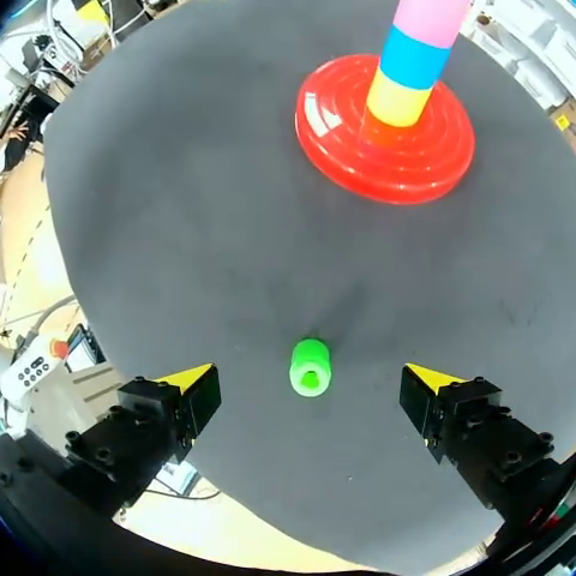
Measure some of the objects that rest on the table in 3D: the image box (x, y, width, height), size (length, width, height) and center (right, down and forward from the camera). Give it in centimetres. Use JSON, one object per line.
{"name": "green cylinder", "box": [289, 338, 42, 59], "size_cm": [2.4, 2.4, 5.2], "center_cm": [1.4, 5.0, 16.3]}

